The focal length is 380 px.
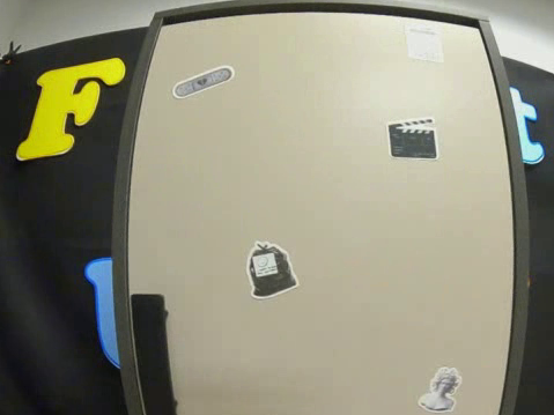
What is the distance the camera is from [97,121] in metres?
0.807

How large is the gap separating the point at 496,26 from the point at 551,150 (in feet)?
1.680

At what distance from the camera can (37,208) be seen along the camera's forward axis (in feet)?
2.517

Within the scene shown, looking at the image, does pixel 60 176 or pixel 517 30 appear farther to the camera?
pixel 517 30

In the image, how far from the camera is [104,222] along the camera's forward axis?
768 millimetres

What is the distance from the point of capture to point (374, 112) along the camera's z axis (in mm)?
314

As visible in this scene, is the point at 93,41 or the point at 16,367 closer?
the point at 16,367

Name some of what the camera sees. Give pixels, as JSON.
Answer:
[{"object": "tall beige shoe cabinet door", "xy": [326, 289]}]

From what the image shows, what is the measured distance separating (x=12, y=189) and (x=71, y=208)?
0.201m

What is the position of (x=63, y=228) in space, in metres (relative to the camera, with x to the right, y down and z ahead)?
(-0.483, 0.028, 0.763)

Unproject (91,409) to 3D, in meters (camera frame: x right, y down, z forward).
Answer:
(-0.452, 0.499, 0.683)

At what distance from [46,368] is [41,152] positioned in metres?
0.578

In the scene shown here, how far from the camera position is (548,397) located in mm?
733

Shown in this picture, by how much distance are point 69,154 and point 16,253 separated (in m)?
0.290

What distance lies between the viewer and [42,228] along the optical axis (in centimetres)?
76.0

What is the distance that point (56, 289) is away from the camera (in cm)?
74.0

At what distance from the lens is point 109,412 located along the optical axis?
2.252 ft
